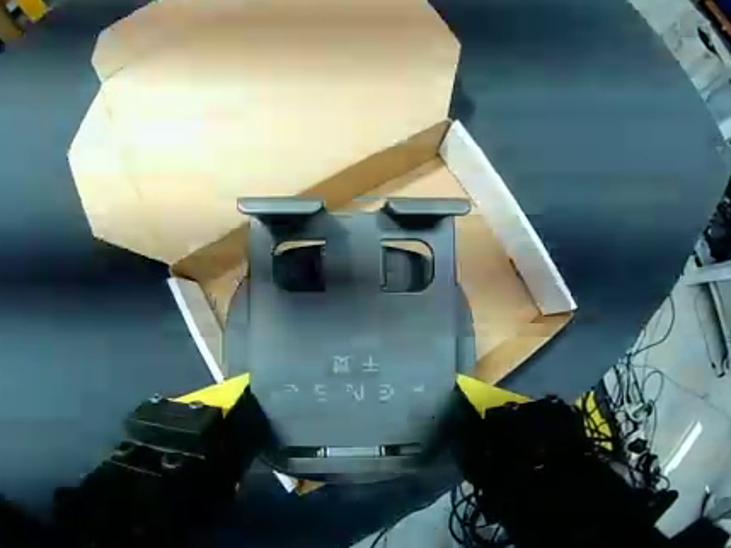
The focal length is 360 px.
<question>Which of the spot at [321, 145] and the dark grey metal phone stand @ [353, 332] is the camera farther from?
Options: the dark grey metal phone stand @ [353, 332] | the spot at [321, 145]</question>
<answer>the spot at [321, 145]</answer>
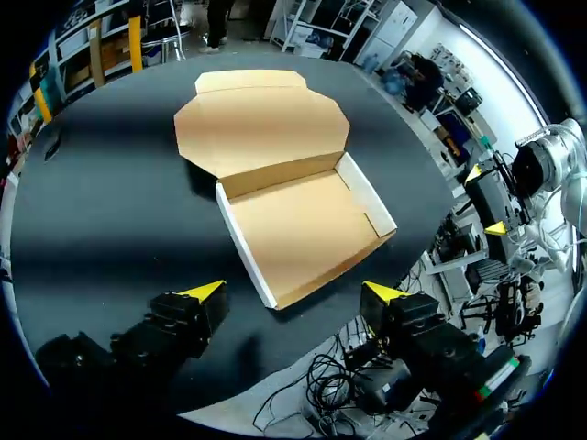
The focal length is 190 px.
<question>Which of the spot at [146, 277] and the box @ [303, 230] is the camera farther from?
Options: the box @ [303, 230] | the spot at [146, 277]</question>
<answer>the box @ [303, 230]</answer>
